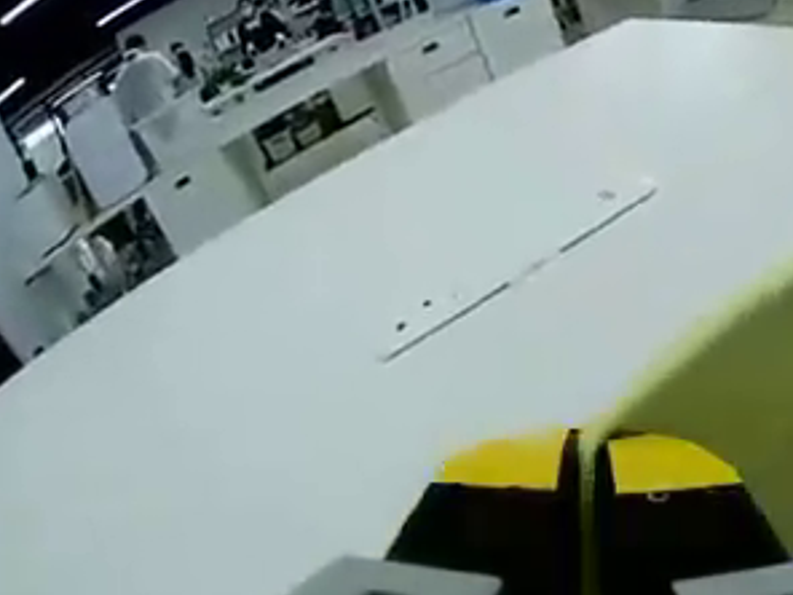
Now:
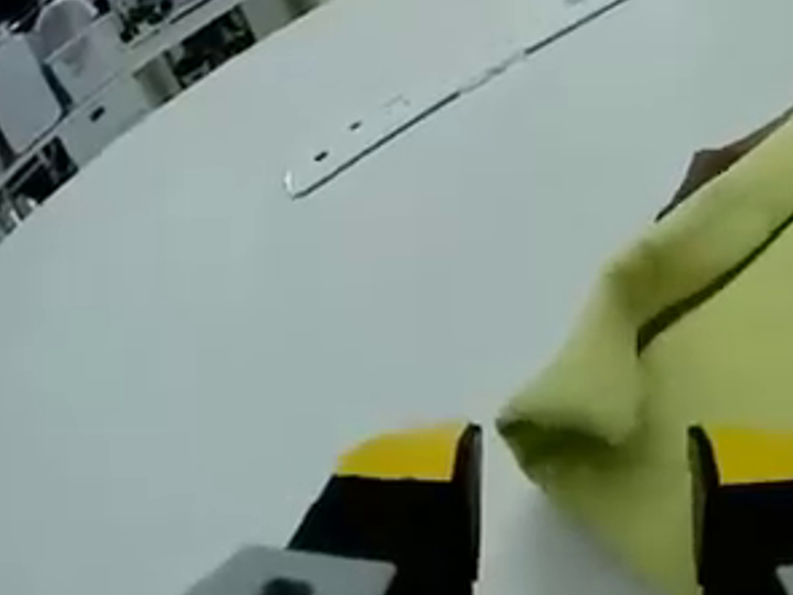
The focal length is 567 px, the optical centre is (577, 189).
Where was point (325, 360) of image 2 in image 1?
[405, 492]
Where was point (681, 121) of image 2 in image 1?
[654, 346]
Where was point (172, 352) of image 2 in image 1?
[292, 467]
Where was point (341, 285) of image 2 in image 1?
[416, 441]
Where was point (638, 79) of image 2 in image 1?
[635, 297]
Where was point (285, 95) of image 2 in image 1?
[369, 244]
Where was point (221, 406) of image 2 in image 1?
[332, 511]
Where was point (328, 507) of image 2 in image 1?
on the gripper
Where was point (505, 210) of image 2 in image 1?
[527, 403]
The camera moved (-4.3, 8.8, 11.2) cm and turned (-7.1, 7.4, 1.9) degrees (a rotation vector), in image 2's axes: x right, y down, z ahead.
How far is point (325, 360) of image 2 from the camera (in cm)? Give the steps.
Match in image 1: (405, 492)
Lens distortion: too large to triangulate
Depth ≈ 19.8 cm
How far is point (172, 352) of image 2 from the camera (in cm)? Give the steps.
Match in image 1: (292, 467)
Lens distortion: too large to triangulate
Depth ≈ 22.5 cm
